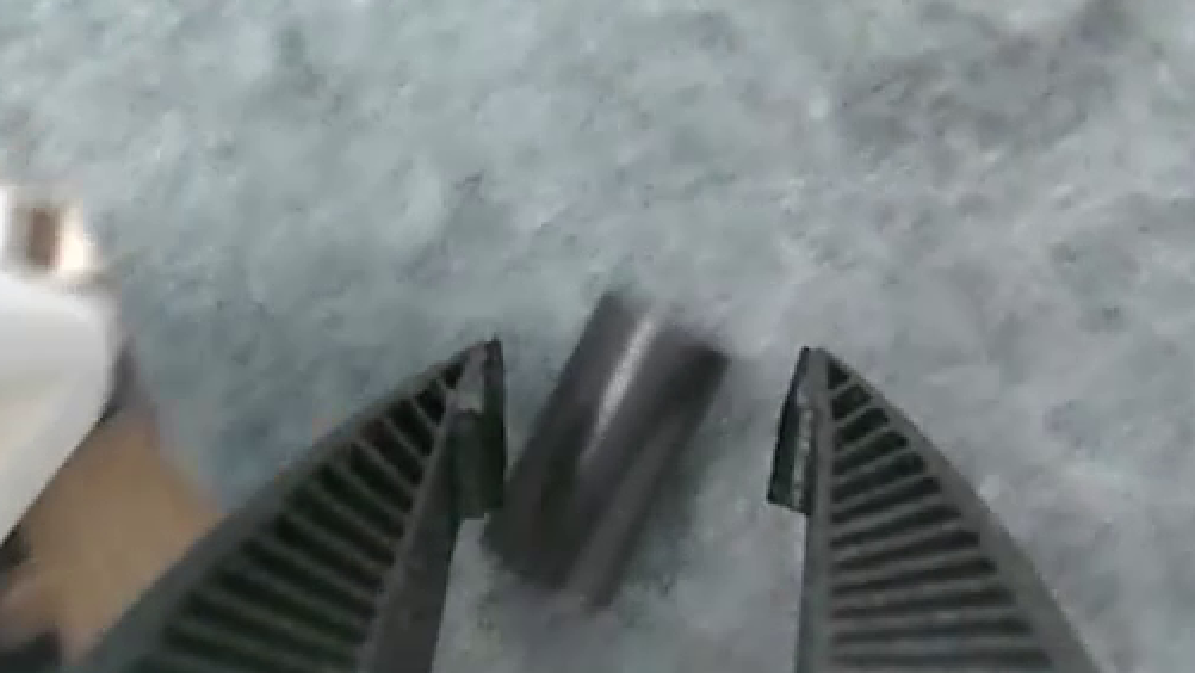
Whats the length of the dark sleeve at (609, 445)
A. 74 millimeters B. 35 millimeters
B.
how wide is the dark sleeve at (609, 445), more than 7 millimeters?
A. Yes B. No
A.
